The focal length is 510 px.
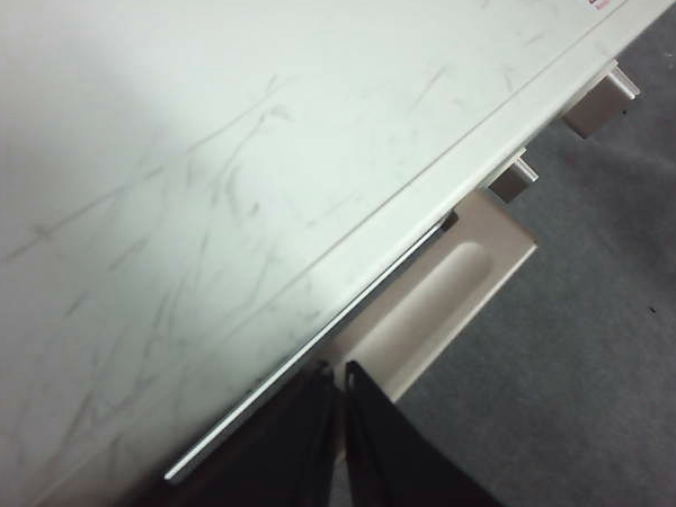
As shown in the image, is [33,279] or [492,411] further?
[492,411]

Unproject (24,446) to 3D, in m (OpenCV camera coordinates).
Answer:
(-0.061, 0.037, 0.099)

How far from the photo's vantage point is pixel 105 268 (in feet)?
0.37

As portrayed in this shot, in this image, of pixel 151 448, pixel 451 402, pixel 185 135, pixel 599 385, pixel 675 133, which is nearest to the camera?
pixel 151 448

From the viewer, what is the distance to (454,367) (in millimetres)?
340

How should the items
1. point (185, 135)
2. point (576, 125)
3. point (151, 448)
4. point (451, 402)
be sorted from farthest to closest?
point (451, 402)
point (576, 125)
point (185, 135)
point (151, 448)

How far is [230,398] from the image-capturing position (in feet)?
0.36

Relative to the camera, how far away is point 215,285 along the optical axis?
118mm

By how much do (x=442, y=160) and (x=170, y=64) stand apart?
0.254 ft

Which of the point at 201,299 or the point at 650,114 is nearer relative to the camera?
the point at 201,299

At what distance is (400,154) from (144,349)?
8.2 cm

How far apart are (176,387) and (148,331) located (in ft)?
0.04

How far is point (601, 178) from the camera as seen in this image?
43.0 centimetres

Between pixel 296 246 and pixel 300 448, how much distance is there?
0.06 m

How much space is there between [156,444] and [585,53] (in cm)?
17.3

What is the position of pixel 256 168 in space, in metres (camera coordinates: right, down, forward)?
(-0.021, -0.022, 0.130)

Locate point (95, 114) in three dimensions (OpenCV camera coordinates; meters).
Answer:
(-0.059, -0.034, 0.126)

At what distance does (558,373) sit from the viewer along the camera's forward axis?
0.36 m

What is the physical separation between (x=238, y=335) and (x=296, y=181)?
4.2 cm

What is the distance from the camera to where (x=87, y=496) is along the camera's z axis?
9.9 centimetres

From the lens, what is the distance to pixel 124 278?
114 millimetres

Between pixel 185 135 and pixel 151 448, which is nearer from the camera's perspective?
pixel 151 448

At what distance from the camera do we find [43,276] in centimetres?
11.0
